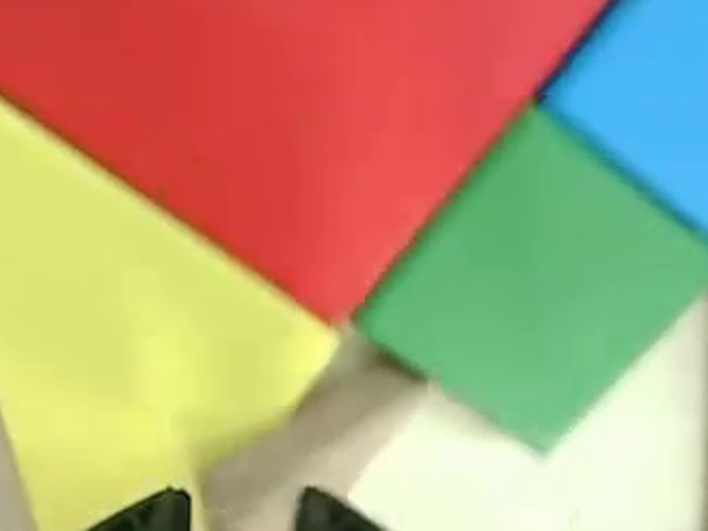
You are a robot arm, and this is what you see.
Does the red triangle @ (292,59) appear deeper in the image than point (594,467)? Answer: Nope.
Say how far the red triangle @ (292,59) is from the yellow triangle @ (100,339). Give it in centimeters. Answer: 4.5
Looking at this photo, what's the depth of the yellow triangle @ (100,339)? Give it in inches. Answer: 5.1
